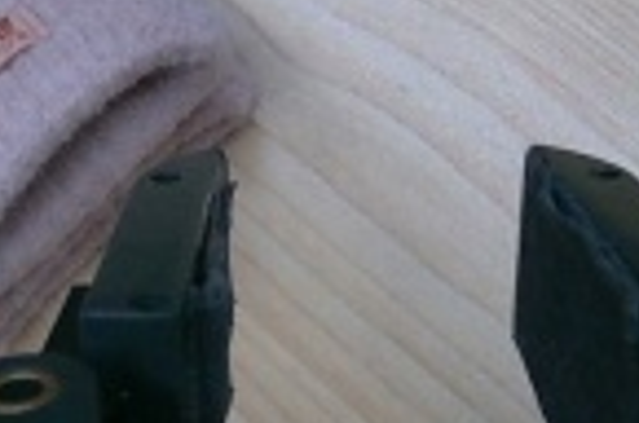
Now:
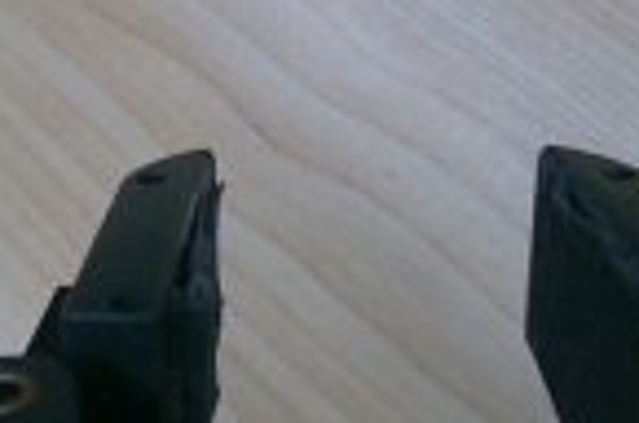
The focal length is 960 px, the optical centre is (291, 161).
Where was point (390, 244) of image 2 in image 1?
[401, 153]
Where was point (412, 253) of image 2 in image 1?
[423, 162]
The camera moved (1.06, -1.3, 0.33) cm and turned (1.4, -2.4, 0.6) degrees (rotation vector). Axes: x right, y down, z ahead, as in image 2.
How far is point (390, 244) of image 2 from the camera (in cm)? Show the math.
In image 1: (401, 153)
Lens distortion: small
Corrected for the turn = (401, 153) rotated by (-1.4, 2.4, -0.6) degrees = (442, 175)
Parallax in y = 175 - 244 = -69 px
Pixels from centre = 175 - 161 = 14 px
Depth = (focal length * move down - pixels from centre * move ahead) / parallax = (960 * (-1.3) - 14 * 0.33) / (-69) = (-1248 - 4.62) / (-69) = -1252.62 / (-69) = 18.2 cm
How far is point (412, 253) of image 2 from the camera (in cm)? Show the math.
In image 1: (423, 162)
Lens distortion: small
Corrected for the turn = (423, 162) rotated by (-1.4, 2.4, -0.6) degrees = (464, 184)
Parallax in y = 184 - 253 = -69 px
Pixels from centre = 184 - 161 = 23 px
Depth = (focal length * move down - pixels from centre * move ahead) / parallax = (960 * (-1.3) - 23 * 0.33) / (-69) = (-1248 - 7.59) / (-69) = -1255.59 / (-69) = 18.2 cm
